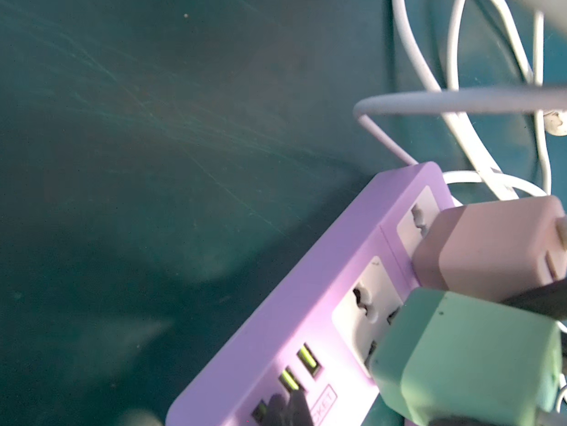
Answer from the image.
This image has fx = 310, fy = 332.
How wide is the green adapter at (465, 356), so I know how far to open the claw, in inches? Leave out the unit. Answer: 1.5
